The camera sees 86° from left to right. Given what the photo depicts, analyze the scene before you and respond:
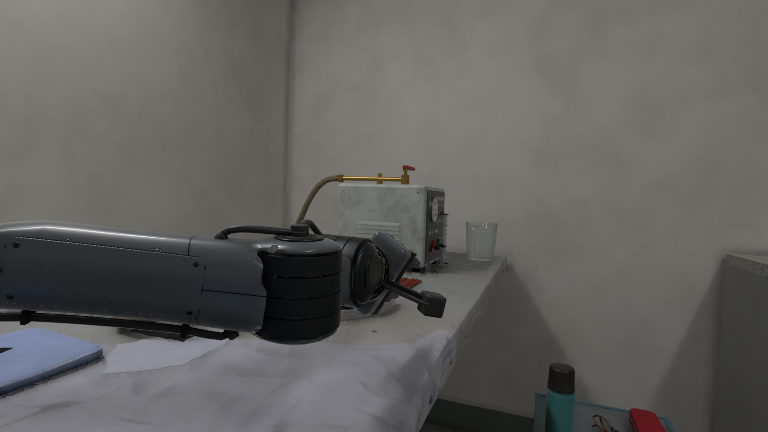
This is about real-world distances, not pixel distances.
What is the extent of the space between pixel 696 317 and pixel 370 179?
4.302 ft

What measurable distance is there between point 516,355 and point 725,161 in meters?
1.07

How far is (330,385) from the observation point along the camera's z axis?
0.49 meters

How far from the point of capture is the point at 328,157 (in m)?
2.06

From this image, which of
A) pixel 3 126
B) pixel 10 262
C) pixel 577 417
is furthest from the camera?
pixel 577 417

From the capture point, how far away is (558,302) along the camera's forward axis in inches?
66.82

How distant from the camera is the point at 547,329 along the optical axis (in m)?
1.72

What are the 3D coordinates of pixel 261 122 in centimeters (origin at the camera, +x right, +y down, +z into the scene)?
(-57.4, -43.8, 193.6)

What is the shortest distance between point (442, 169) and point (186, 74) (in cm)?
109.1

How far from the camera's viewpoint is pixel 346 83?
79.22 inches

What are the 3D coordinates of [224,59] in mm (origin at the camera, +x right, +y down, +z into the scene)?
(-655, -643, 1696)

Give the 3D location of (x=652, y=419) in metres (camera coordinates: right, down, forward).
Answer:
(0.718, 0.544, 1.104)

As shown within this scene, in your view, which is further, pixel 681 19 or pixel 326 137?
pixel 326 137

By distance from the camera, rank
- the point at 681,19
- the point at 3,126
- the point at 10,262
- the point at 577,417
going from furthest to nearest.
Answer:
the point at 681,19
the point at 577,417
the point at 3,126
the point at 10,262

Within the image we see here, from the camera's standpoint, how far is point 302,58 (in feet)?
6.88

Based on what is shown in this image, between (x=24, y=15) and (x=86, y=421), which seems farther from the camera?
(x=24, y=15)

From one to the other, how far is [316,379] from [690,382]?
65.32 inches

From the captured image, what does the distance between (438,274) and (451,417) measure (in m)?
0.95

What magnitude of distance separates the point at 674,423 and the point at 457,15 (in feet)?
6.08

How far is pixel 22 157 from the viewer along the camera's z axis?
105.6 centimetres

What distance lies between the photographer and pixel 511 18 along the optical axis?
68.21 inches

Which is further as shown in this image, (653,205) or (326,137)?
(326,137)

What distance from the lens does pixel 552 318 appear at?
5.600 ft
